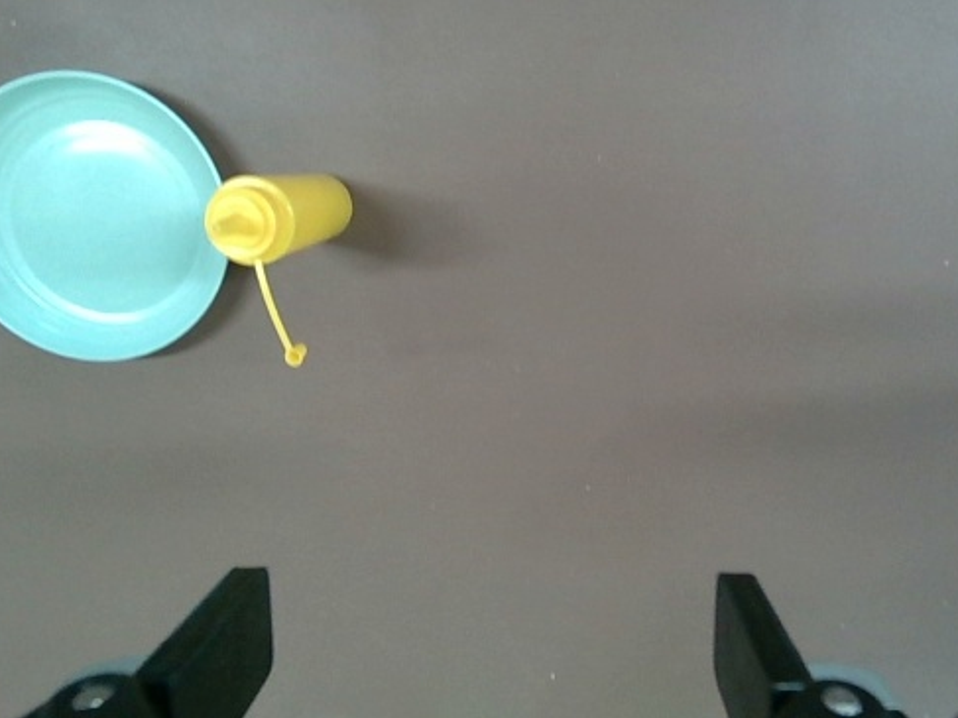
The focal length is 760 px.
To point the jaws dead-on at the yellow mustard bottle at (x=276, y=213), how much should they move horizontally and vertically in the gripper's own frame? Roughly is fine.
132 millimetres left / 84 millimetres up

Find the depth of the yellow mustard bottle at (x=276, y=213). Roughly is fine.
402 millimetres

